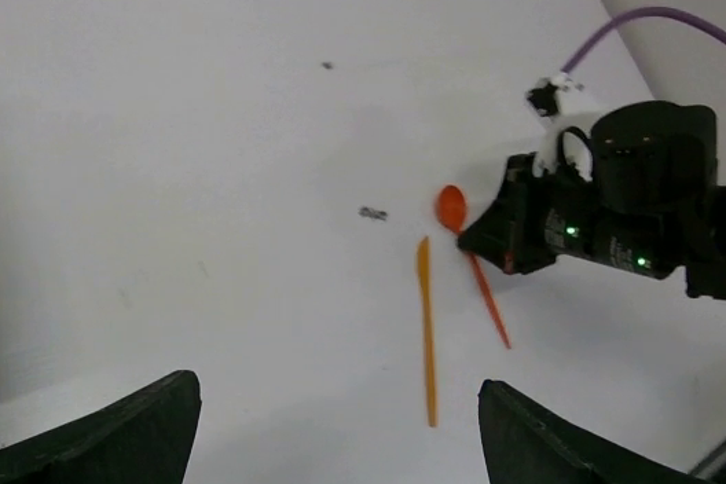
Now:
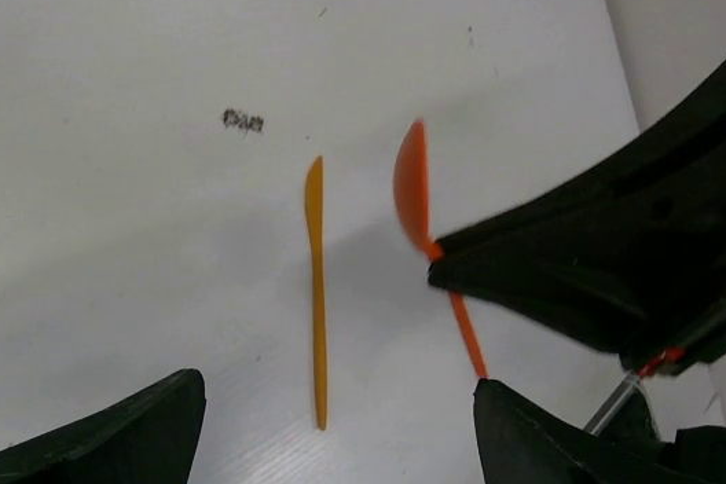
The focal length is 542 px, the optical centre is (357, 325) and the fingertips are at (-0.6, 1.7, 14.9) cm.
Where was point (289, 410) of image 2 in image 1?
[408, 415]
